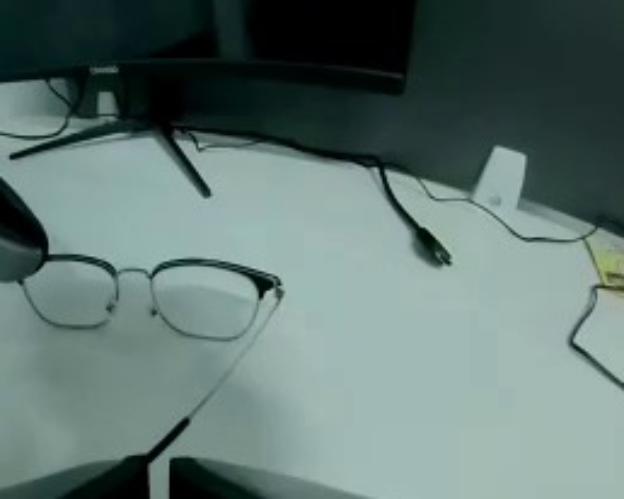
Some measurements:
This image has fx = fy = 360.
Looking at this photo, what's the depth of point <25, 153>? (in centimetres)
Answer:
40.1 cm
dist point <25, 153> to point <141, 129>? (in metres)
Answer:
0.176 m
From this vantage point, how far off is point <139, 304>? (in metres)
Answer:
0.208 m
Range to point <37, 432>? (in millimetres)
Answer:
123 mm
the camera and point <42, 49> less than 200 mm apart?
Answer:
No
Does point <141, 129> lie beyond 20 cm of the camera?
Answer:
Yes
